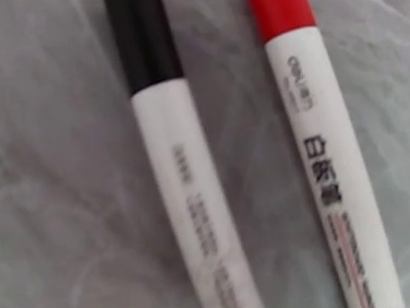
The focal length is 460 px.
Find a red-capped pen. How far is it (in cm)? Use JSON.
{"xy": [337, 187], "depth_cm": 11.8}
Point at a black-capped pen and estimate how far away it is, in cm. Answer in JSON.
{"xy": [206, 251], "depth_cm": 10.8}
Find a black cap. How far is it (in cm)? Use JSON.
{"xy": [142, 28], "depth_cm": 10.4}
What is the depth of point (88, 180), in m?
0.12
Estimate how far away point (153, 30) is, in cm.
10.5
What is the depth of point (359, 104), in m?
0.14
